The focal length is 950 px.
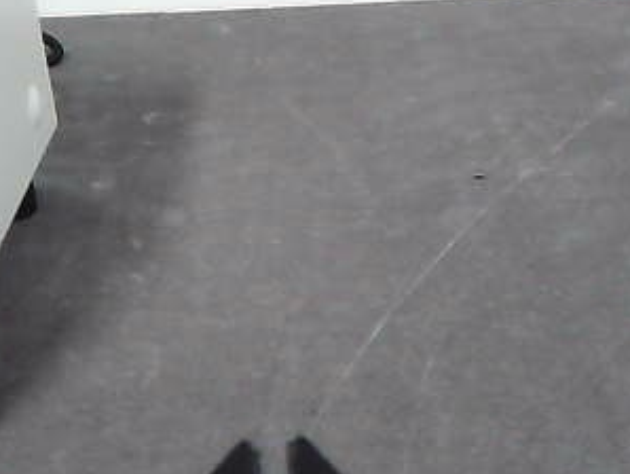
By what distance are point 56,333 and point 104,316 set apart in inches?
0.80

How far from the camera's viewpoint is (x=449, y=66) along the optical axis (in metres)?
0.605

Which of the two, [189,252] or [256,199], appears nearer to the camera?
[189,252]

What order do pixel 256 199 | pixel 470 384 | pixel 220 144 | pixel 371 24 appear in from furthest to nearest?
pixel 371 24, pixel 220 144, pixel 256 199, pixel 470 384

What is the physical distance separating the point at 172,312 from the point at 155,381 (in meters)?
0.043

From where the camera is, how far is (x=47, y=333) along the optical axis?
36.7 centimetres

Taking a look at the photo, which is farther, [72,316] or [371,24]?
[371,24]

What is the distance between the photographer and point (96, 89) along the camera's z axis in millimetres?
585

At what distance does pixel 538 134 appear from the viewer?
0.515 metres

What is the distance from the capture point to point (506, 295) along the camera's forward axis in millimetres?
385

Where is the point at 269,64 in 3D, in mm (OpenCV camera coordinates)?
(-30, -112, 616)

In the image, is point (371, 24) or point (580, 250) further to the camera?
point (371, 24)

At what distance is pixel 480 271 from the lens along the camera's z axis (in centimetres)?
40.1

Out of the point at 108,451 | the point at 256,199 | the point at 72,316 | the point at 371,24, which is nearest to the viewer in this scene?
the point at 108,451

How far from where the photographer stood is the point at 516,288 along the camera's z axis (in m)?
0.390

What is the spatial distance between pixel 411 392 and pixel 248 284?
92 mm

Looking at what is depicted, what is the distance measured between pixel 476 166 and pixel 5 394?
261mm

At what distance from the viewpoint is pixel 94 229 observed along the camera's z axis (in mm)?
436

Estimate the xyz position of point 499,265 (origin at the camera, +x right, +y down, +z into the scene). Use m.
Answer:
(0.077, 0.012, 0.404)

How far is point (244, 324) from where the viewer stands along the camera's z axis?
1.213 feet

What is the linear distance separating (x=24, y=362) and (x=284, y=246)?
12.5 centimetres

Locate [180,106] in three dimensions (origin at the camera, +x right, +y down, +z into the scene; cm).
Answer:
(-7.9, -7.7, 55.9)

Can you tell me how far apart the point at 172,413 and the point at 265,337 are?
0.053m
